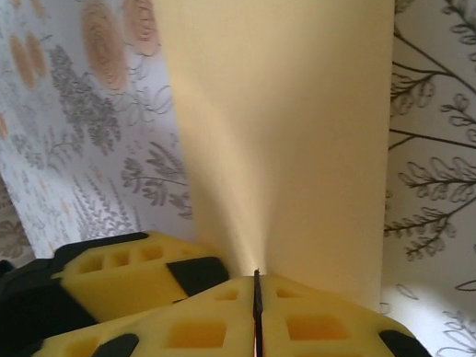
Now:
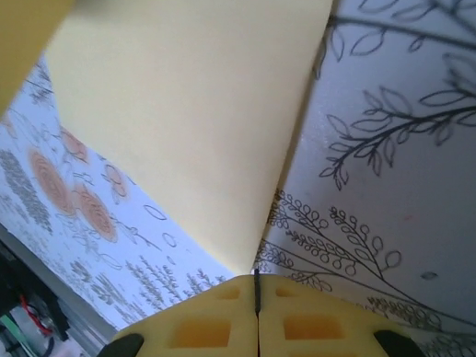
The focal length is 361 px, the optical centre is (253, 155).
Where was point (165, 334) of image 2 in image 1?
on the gripper
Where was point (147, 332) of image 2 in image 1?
on the gripper
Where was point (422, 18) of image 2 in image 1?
out of view
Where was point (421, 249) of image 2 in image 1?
out of view
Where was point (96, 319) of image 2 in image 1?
out of view
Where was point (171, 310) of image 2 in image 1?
on the gripper
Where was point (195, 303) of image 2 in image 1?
on the gripper
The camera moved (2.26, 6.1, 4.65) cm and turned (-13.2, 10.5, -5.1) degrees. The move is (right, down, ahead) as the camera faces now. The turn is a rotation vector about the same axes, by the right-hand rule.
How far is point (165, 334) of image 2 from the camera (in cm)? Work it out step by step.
Match in image 1: it moves with the camera, so can't triangulate
Depth ≈ 6.3 cm
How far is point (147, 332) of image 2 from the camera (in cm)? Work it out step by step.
Match in image 1: it moves with the camera, so can't triangulate
Depth ≈ 6.3 cm
